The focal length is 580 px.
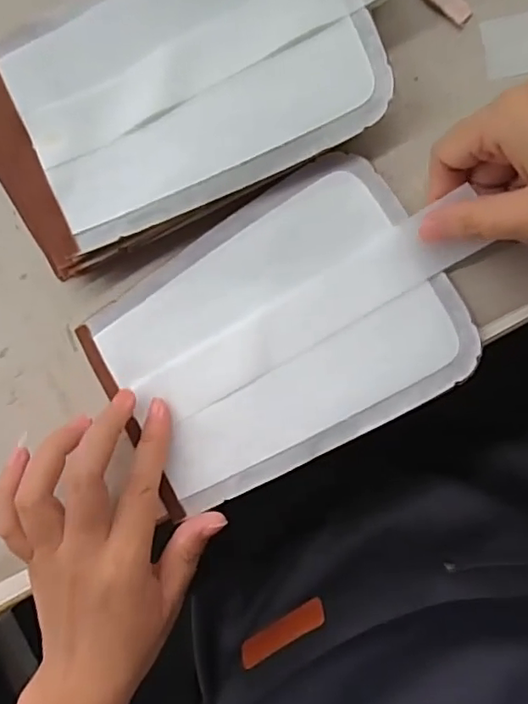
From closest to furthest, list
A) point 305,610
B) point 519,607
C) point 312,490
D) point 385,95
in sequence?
point 385,95
point 519,607
point 305,610
point 312,490

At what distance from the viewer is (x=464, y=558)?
0.38m

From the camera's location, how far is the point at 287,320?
1.008ft

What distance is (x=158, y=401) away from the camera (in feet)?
1.04

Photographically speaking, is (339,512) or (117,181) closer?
(117,181)

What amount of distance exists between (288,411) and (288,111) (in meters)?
0.15

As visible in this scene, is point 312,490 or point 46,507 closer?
point 46,507

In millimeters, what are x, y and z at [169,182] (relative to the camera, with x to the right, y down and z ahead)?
(-49, -88, 293)

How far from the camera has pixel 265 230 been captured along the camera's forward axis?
0.31 meters

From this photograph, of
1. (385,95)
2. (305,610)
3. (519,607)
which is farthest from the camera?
(305,610)

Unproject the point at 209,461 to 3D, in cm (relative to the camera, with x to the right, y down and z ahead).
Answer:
(-3.0, 5.9, 31.6)

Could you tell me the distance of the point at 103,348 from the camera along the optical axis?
1.063 feet

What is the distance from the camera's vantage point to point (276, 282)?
12.13 inches

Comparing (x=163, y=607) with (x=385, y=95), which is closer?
(x=385, y=95)

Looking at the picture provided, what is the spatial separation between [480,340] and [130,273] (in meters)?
0.19

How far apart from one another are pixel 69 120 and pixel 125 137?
0.098 feet

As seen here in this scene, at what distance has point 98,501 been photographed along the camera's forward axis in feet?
0.94

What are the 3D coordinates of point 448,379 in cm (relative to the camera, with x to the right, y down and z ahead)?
(9.3, 1.4, 29.3)

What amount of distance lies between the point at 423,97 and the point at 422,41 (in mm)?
28

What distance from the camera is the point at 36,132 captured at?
0.29 metres

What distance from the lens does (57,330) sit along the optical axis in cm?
33.0

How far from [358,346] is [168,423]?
0.11 meters

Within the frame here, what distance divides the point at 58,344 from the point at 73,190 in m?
0.09
